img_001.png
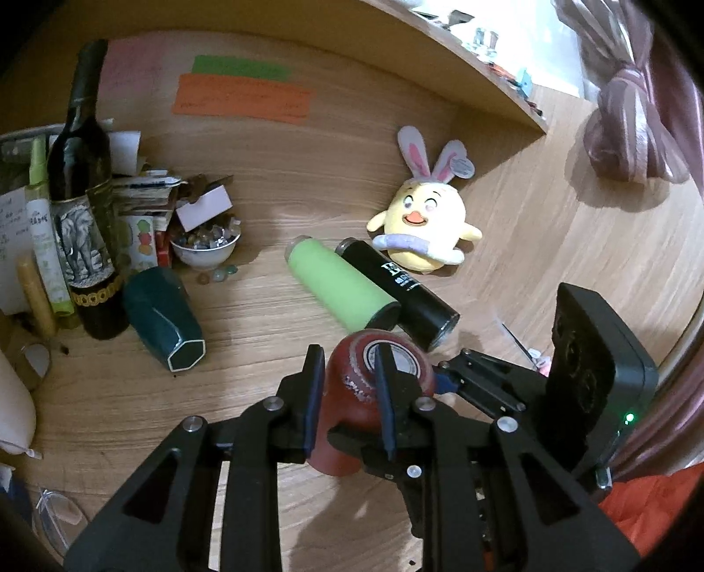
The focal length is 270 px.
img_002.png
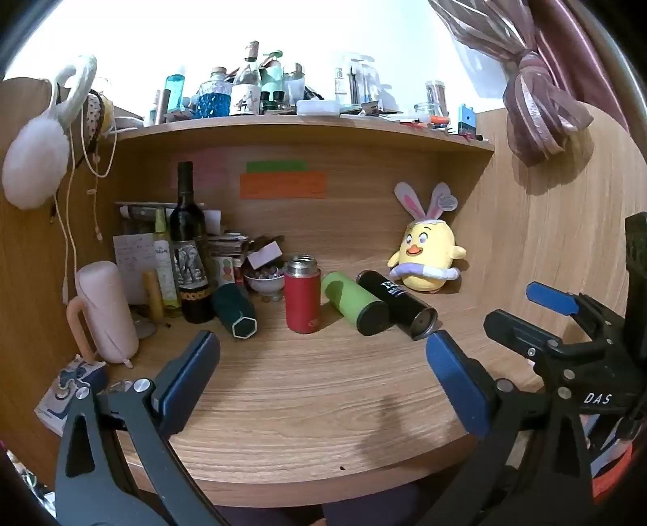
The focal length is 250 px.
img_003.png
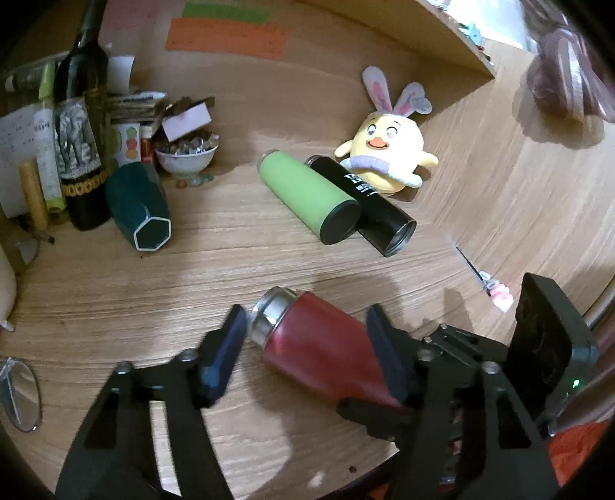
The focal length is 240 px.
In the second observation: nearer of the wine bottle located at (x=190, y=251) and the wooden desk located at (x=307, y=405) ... wooden desk
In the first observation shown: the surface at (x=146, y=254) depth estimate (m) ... 0.253
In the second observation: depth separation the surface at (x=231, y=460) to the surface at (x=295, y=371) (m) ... 0.148
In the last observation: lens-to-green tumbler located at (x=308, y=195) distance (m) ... 0.286
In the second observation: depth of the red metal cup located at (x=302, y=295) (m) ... 0.400
